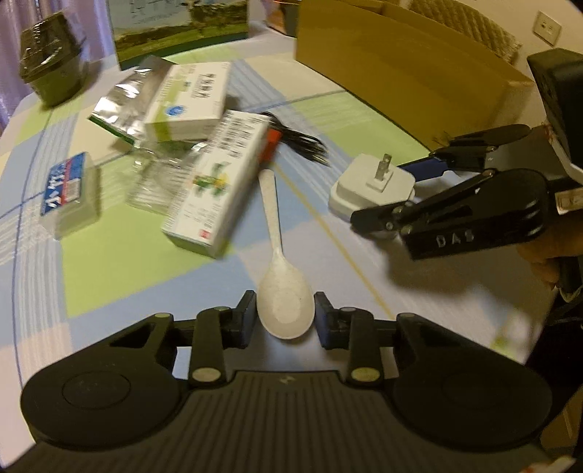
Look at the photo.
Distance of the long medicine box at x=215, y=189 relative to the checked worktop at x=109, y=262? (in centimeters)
10.5 cm
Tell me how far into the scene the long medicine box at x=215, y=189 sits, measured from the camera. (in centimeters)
18.6 cm
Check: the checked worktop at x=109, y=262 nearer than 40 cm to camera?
Yep
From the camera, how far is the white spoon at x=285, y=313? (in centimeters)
15.8 cm
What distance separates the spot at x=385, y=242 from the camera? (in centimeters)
20.8 cm
